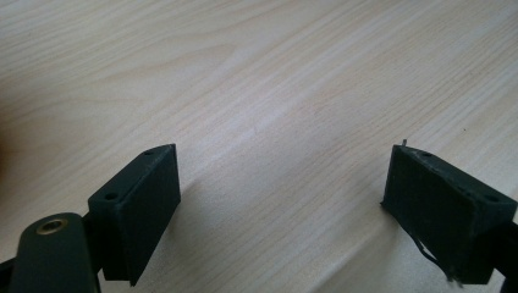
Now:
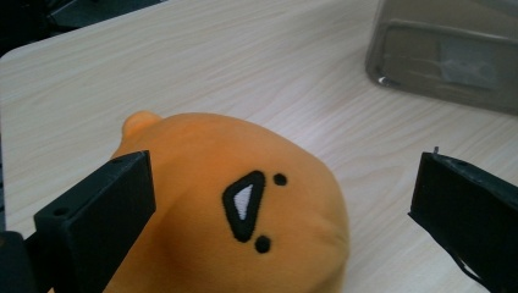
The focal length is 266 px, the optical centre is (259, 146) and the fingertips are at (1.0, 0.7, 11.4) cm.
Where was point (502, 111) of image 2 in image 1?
out of view
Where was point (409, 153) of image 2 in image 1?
[250, 25]
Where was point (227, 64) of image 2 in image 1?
out of view
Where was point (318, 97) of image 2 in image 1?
out of view
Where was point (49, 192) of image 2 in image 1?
out of view
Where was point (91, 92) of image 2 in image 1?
out of view
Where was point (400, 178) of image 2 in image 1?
[225, 60]
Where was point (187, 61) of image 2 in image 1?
out of view
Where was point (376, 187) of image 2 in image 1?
[184, 74]
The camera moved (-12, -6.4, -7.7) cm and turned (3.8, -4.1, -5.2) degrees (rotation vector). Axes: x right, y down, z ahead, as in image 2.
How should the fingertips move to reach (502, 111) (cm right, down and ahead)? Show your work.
In image 1: out of view, so can't triangulate
Depth ~ 25.3 cm
Right of the camera ~ 23.4 cm
Down from the camera ~ -3.4 cm
Offset = (right, down, depth) - fingertips = (23.4, -3.4, 25.3) - (1.0, 0.7, 11.4) = (22.4, -4.1, 13.9) cm
Between the fingers? no
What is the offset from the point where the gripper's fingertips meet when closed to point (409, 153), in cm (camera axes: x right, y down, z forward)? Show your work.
In image 1: (250, 25)
Lens distortion: small
Without the rotation = (250, 25) rotated by (-3.8, 4.1, 5.2) degrees = (279, 46)
Disparity in x = 279 - 409 = -130 px
Pixels from centre = 279 - 259 = 20 px
Depth = (focal length * move right - pixels from centre * move ahead) / disparity = (266 * (-12) - 20 * (-7.7)) / (-130) = (-3192 - (-154)) / (-130) = -3038 / (-130) = 23.4 cm
Right of the camera ~ 13.4 cm
Down from the camera ~ 0.6 cm
Offset = (right, down, depth) - fingertips = (13.4, 0.6, 23.4) - (1.0, 0.7, 11.4) = (12.4, -0.1, 12.0) cm
Between the fingers? no
